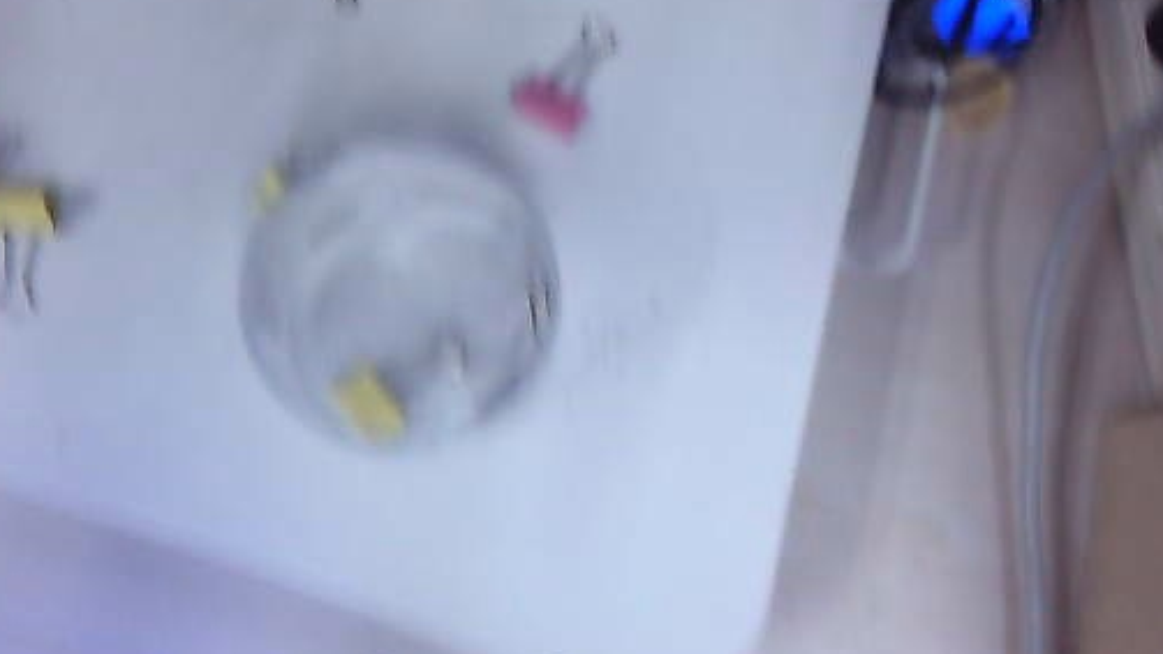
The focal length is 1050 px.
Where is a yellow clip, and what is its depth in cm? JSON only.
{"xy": [359, 396], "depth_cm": 37.8}
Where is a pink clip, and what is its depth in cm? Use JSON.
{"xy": [549, 100], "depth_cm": 39.7}
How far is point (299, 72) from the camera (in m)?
0.402
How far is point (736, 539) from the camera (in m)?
0.374
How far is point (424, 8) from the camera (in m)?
0.410
